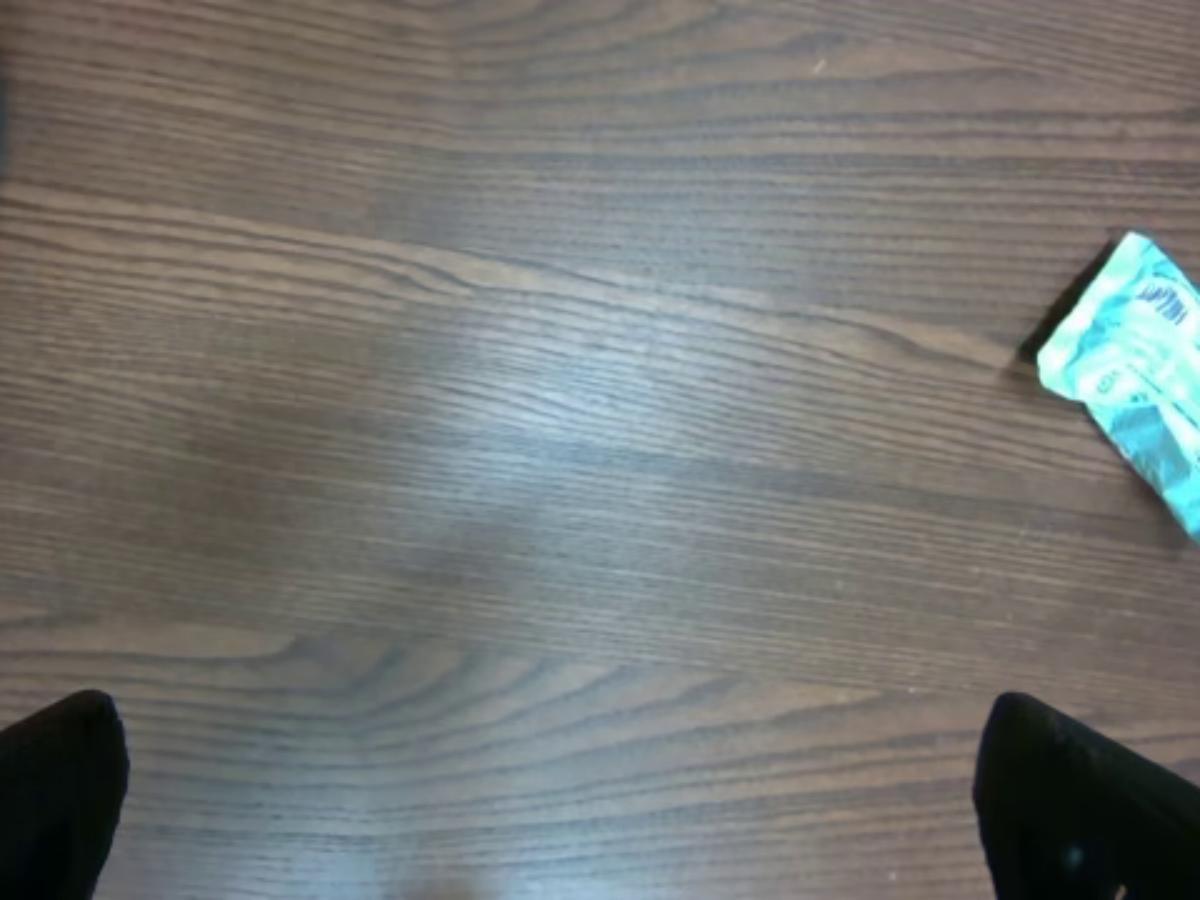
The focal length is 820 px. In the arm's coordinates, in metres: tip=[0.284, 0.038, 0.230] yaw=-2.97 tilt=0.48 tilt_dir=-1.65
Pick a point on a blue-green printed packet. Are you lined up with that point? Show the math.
Blue-green printed packet: pixel (1143, 358)
Spot straight below the gripper: (460, 538)
Offset right in the image ≈ 0.293 m
Offset up in the image ≈ 0.078 m
Image right, in the arm's axes = (cos(yaw), sin(yaw)) = (cos(-2.97), sin(-2.97)) = (-0.985, -0.171)
Image up, in the arm's axes = (-sin(yaw), cos(yaw)) = (0.171, -0.985)
Move = offset right × image right + offset up × image up = 0.293 × (-0.985, -0.171) + 0.078 × (0.171, -0.985) = (-0.275, -0.127) m
Goal = tip + move = (0.284, 0.038) + (-0.275, -0.127) = (0.009, -0.089) m
Length of the move = √((-0.275)² + (-0.127)²) = 0.303 m
Lined up (within 0.02 m)? 0.303 ≥ 0.02, so no
